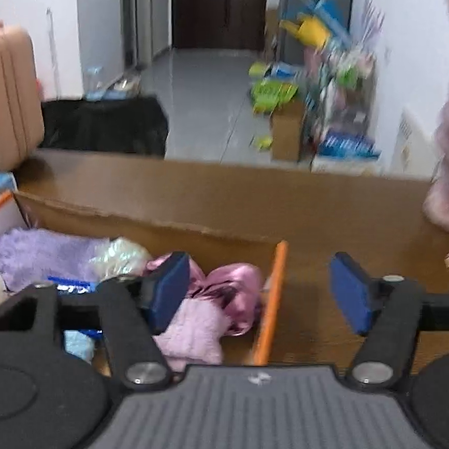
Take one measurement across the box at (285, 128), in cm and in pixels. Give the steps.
True span ~ 17.5 cm
Endpoints: (271, 127), (302, 130)
Span in pixels = sqrt((302 - 271)**2 + (130 - 127)**2) = 31 px
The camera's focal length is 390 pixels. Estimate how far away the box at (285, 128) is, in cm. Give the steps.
Depth = focal length * true span / span in pixels = 390 * 17.5 / 31 = 220.2 cm
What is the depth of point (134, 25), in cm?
354.3
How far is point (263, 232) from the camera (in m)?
0.47
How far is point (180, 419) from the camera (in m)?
0.05
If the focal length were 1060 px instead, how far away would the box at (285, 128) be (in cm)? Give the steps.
Depth = focal length * true span / span in pixels = 1060 * 17.5 / 31 = 598.4 cm
